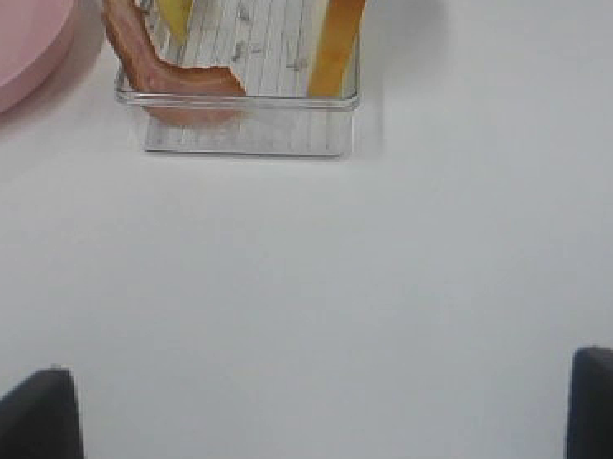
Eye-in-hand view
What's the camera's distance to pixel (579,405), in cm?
Pixel (579,405) sits about 11.6 cm away.

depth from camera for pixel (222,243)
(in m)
Estimated at 0.432 m.

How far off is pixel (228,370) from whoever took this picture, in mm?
386 mm or so.

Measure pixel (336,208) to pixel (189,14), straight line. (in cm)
Somewhere around 19.6 cm.

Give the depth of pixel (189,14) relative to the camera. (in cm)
About 55.2 cm.

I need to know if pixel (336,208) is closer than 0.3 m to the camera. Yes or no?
No

